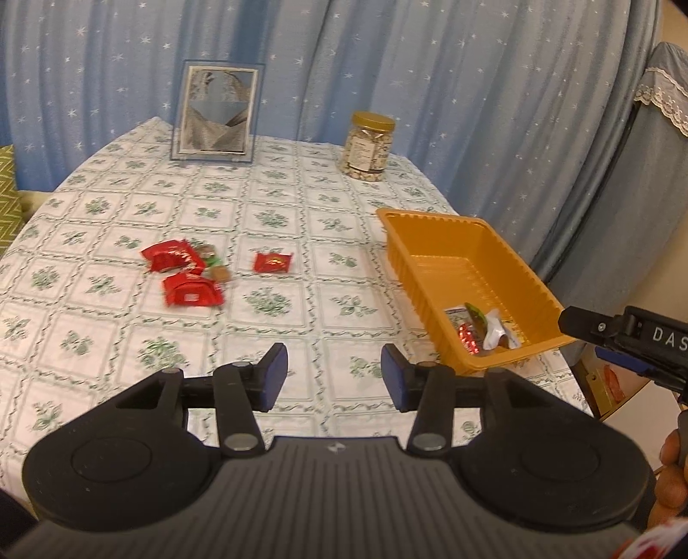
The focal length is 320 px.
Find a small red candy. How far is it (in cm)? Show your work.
Pixel: (271, 262)
Endpoints: (254, 262), (290, 262)
Size in the image = 290 − 254 = 36 px
True size ≈ 4.5 cm
Depth = focal length × true size ÷ size in the image = 320 × 4.5 ÷ 36 = 40.0 cm
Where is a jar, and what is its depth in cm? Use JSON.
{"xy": [369, 140], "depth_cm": 63.4}
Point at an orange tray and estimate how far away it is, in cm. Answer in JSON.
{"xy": [447, 261], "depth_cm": 50.2}
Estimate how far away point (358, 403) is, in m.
0.280
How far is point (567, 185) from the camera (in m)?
1.048
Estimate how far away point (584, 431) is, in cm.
5.1
